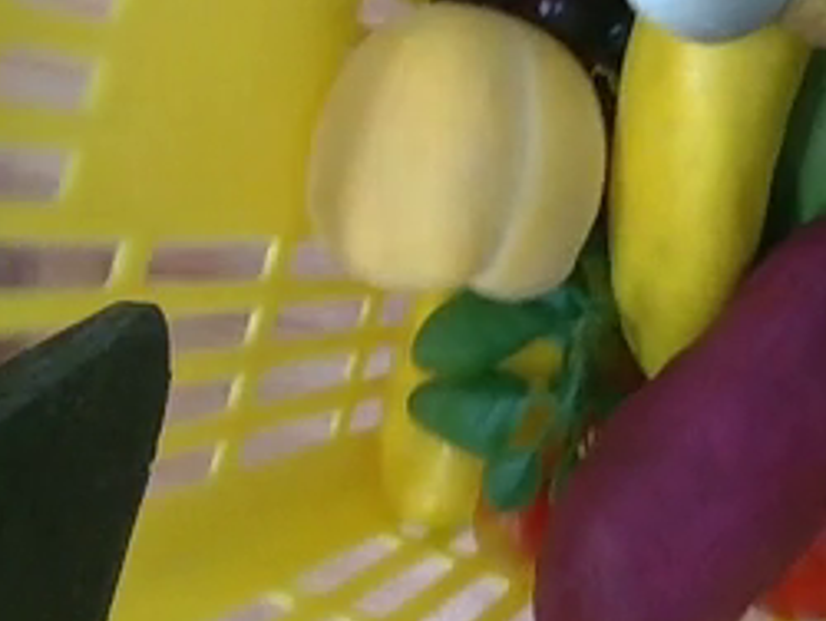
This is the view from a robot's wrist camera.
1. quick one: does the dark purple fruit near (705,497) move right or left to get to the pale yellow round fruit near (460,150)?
left
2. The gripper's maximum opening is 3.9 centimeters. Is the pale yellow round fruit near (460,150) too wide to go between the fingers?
Yes
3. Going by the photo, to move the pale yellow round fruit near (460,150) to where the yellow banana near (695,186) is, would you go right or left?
right
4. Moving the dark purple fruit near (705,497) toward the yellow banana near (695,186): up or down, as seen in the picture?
up
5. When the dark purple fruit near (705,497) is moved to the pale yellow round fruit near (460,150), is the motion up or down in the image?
up
